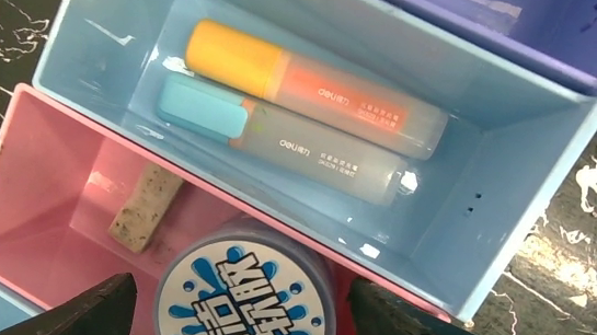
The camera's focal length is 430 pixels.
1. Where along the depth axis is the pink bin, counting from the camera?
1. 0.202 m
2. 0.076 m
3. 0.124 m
1
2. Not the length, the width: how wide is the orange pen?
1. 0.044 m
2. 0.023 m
2
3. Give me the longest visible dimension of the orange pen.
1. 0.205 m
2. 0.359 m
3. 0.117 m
3
